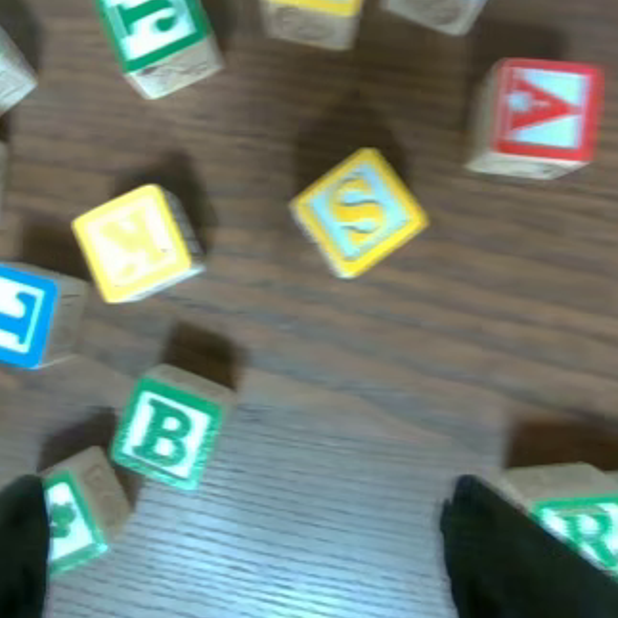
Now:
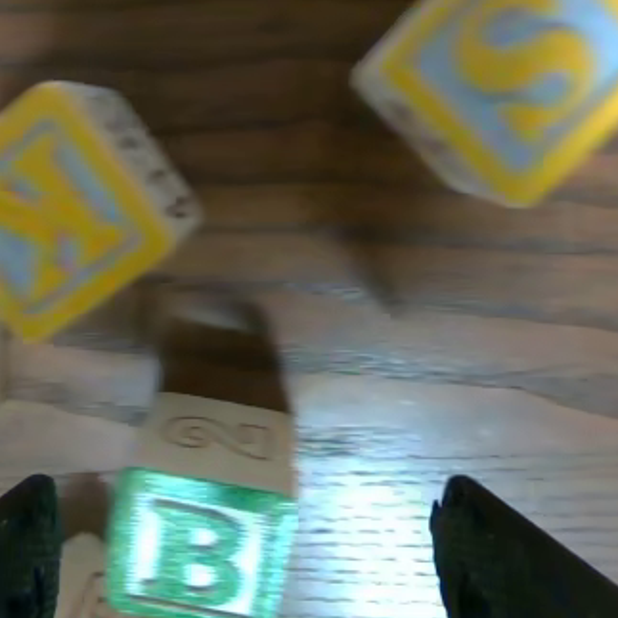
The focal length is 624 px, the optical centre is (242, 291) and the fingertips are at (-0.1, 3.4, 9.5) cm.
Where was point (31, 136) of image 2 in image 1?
[137, 206]
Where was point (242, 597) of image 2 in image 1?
[184, 465]
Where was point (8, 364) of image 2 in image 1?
[81, 332]
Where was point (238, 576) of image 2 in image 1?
[184, 452]
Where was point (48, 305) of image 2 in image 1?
[125, 284]
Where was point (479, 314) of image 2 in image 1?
[347, 350]
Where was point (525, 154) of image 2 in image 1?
[354, 252]
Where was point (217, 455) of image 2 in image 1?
[188, 386]
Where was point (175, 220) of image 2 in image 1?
[192, 258]
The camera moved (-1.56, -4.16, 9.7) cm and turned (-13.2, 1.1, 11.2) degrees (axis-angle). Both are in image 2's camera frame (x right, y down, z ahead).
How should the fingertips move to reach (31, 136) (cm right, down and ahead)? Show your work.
In image 1: (137, 206)
Lens distortion: small
With the camera's turn undone = (137, 206) rotated by (13.2, -1.1, -11.2) degrees = (88, 78)
Shift in y = 78 - 136 = -58 px
Pixels from centre = 78 - 291 = -213 px
Depth = (focal length * move down - pixels from centre * move ahead) / shift = (624 * (-4.16) - (-213) * 9.7) / (-58) = (-2595.84 - (-2066.1)) / (-58) = -529.74 / (-58) = 9.1 cm
Right of the camera = (x - centre x) * depth / focal length = (31 - 242) * 9.1 / 624 = -3.1 cm
Down from the camera = (y - centre y) * depth / focal length = (136 - 291) * 9.1 / 624 = -2.3 cm
Offset = (right, down, depth) - fingertips = (-3.1, -2.3, 9.1) - (-0.1, 3.4, 9.5) = (-3.0, -5.7, -0.4) cm
Between the fingers? no
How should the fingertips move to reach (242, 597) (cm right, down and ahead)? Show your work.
In image 1: (184, 465)
Lens distortion: small
With the camera's turn undone = (184, 465) rotated by (13.2, -1.1, -11.2) degrees = (194, 327)
Shift in y = 327 - 597 = -270 px
Pixels from centre = 327 - 291 = 36 px
Depth = (focal length * move down - pixels from centre * move ahead) / shift = (624 * (-4.16) - 36 * 9.7) / (-270) = (-2595.84 - 349.2) / (-270) = -2945.04 / (-270) = 10.9 cm
Right of the camera = (x - centre x) * depth / focal length = (242 - 242) * 10.9 / 624 = 0.0 cm
Down from the camera = (y - centre y) * depth / focal length = (597 - 291) * 10.9 / 624 = 5.3 cm
Offset = (right, down, depth) - fingertips = (0.0, 5.3, 10.9) - (-0.1, 3.4, 9.5) = (0.1, 1.9, 1.4) cm
Between the fingers? no
